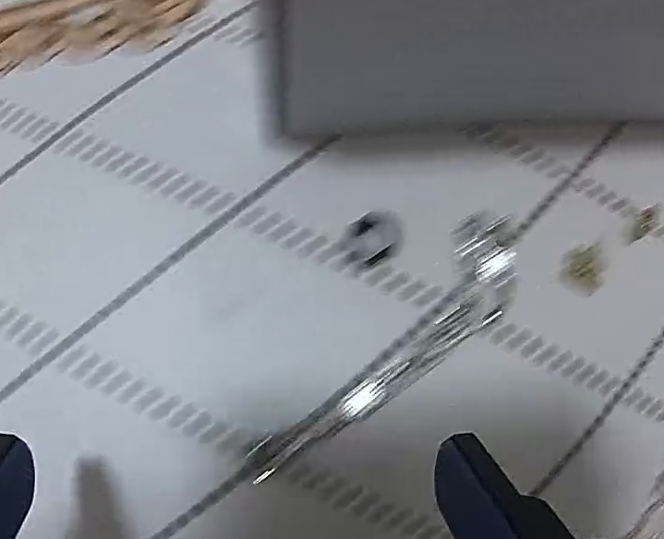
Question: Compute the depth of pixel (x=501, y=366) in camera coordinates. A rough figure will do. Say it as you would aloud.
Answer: one hundred fifty-two millimetres

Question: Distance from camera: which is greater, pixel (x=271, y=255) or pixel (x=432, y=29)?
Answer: pixel (x=271, y=255)

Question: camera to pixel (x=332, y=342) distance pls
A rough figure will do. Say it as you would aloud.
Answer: one hundred fifty millimetres

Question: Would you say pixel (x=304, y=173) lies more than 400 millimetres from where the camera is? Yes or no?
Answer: no

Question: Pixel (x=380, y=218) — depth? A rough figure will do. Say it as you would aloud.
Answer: one hundred sixty-one millimetres

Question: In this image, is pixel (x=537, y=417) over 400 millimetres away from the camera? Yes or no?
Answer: no

